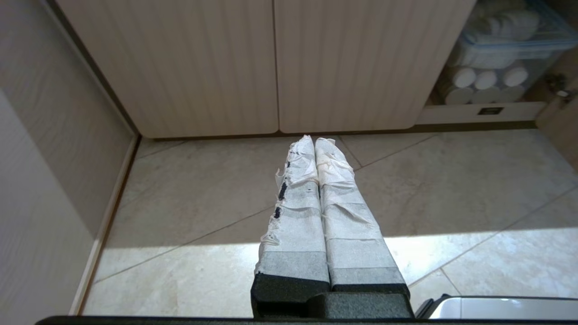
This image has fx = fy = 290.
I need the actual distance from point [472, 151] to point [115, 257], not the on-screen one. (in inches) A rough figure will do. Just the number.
42
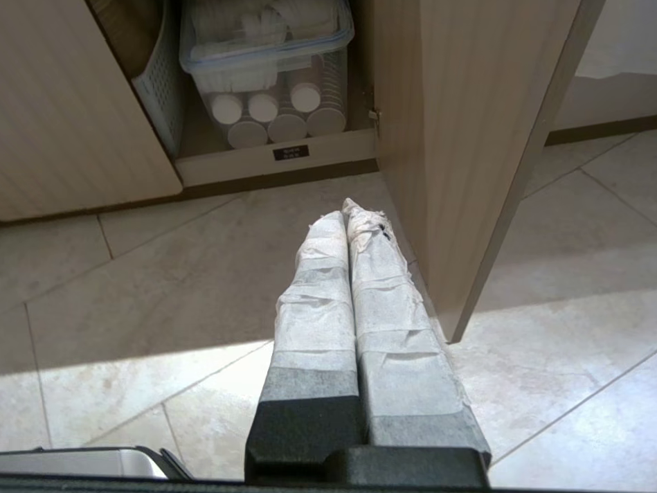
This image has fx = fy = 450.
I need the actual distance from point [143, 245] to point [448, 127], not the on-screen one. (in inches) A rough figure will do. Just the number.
27
